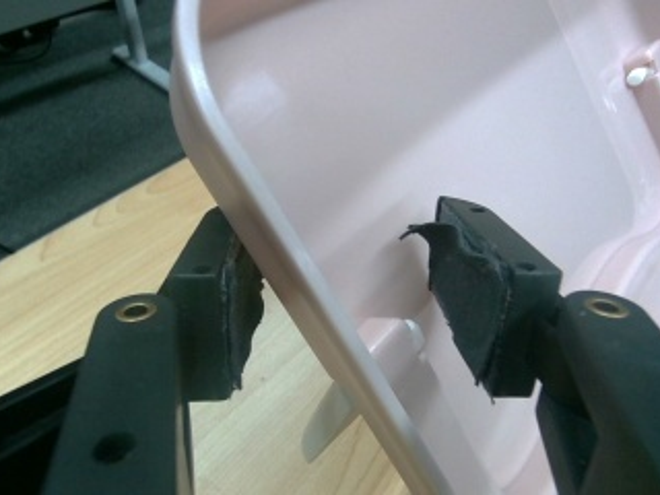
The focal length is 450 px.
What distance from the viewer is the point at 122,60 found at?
1633mm

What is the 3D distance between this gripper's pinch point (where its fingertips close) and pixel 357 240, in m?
0.022

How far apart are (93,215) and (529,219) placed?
0.295 metres

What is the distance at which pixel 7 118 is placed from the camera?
1.410 metres

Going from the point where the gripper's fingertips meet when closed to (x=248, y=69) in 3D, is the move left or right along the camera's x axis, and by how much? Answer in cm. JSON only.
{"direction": "left", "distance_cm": 2.2}

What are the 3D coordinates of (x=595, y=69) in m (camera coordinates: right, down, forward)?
(0.128, -0.086, 0.220)

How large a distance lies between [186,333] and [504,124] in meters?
0.154

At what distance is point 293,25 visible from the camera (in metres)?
0.125

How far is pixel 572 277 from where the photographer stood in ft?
0.621

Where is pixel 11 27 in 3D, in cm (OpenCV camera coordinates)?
(-97.3, -67.1, 132.5)

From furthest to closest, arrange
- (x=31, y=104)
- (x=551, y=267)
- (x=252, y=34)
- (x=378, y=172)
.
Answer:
(x=31, y=104)
(x=378, y=172)
(x=252, y=34)
(x=551, y=267)

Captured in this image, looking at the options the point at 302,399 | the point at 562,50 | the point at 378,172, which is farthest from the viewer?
the point at 302,399

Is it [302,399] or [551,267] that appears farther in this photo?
[302,399]

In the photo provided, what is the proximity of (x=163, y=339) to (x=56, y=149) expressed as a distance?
1543 mm

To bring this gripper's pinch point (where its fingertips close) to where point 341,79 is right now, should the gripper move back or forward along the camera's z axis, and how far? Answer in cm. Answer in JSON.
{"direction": "forward", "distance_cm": 2.8}

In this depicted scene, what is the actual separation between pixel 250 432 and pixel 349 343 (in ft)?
0.597

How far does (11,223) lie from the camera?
1.147 metres

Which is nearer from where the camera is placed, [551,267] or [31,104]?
[551,267]

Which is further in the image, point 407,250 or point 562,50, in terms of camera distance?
point 562,50

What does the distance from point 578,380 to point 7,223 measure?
4.589 ft

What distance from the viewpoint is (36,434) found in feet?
0.209

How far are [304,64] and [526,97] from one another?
11.2 centimetres

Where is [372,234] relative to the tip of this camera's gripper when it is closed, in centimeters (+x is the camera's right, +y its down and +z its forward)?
(1.1, 0.1, 2.5)

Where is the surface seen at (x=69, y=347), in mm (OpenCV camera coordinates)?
(-155, 60, 260)

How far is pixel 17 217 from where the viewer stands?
1161 millimetres

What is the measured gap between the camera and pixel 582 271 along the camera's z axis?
19.3cm

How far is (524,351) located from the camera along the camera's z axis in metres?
0.086
